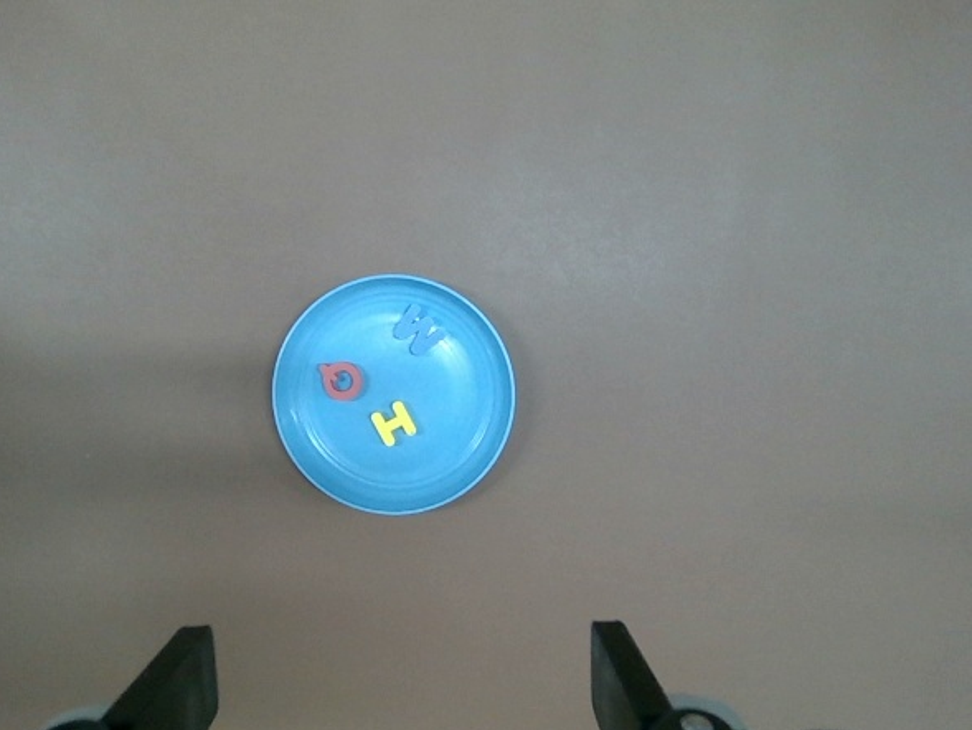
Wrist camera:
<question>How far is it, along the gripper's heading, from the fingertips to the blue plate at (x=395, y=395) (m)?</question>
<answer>0.380 m</answer>
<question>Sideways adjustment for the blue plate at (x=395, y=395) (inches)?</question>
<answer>1.2 in to the left</answer>
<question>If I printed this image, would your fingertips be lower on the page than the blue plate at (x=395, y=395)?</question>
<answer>yes</answer>
